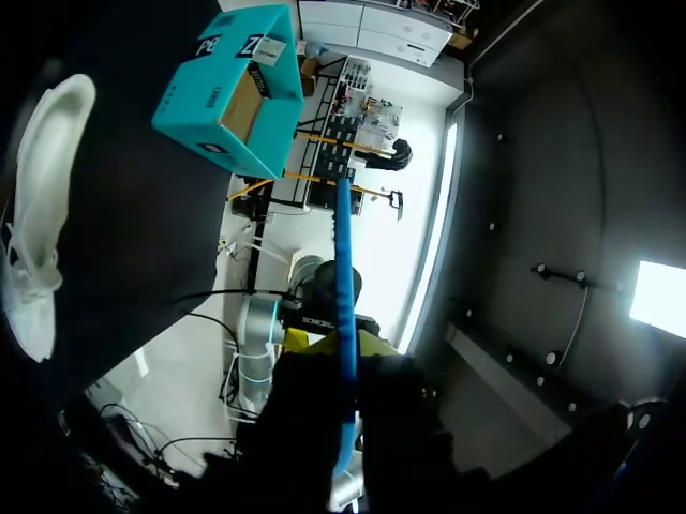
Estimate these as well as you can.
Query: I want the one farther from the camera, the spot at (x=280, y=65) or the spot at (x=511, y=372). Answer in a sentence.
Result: In terms of distance to the camera, between the spot at (x=280, y=65) and the spot at (x=511, y=372) the larger belongs to the spot at (x=511, y=372).
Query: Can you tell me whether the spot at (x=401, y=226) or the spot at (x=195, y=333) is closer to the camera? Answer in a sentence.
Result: In this photo, of the spot at (x=401, y=226) and the spot at (x=195, y=333), the one closer to the camera is the spot at (x=195, y=333).
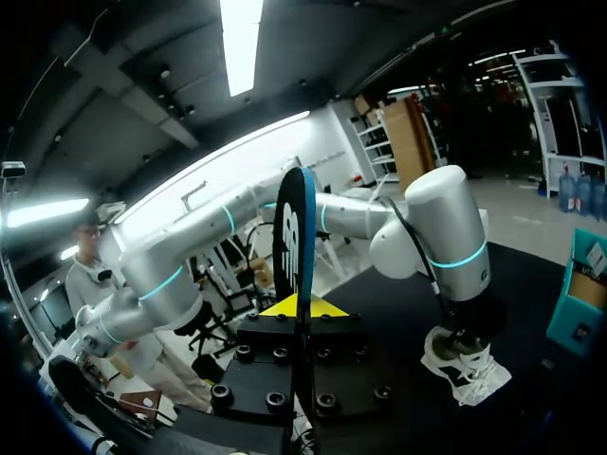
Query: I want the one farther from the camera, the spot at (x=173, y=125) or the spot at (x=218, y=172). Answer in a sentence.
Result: In terms of distance to the camera, between the spot at (x=173, y=125) and the spot at (x=218, y=172) the larger belongs to the spot at (x=218, y=172).
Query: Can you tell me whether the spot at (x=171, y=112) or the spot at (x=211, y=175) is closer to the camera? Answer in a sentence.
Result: In this photo, of the spot at (x=171, y=112) and the spot at (x=211, y=175), the one closer to the camera is the spot at (x=171, y=112).
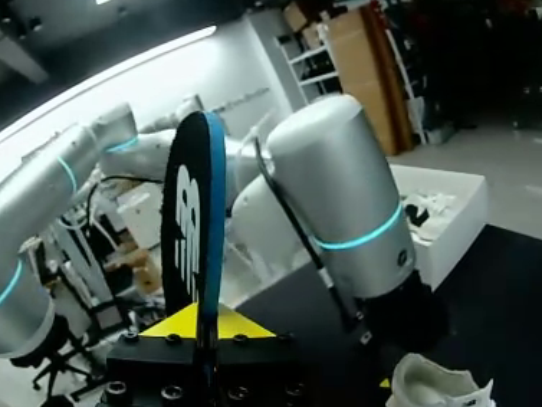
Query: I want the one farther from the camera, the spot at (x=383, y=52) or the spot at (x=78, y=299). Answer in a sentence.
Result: In terms of distance to the camera, between the spot at (x=383, y=52) and the spot at (x=78, y=299) the larger belongs to the spot at (x=383, y=52).
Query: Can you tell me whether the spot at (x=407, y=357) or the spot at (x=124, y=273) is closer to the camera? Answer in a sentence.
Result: In this photo, of the spot at (x=407, y=357) and the spot at (x=124, y=273), the one closer to the camera is the spot at (x=407, y=357).
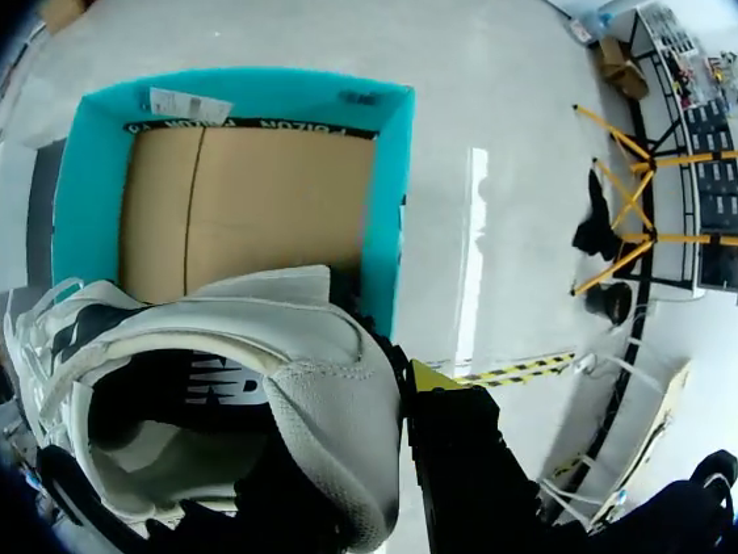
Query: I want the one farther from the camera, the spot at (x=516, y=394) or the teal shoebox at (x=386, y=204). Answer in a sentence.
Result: In terms of distance to the camera, between the spot at (x=516, y=394) and the teal shoebox at (x=386, y=204) the larger belongs to the spot at (x=516, y=394).
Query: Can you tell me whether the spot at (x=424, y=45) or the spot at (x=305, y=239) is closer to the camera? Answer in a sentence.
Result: In this photo, of the spot at (x=424, y=45) and the spot at (x=305, y=239), the one closer to the camera is the spot at (x=305, y=239).
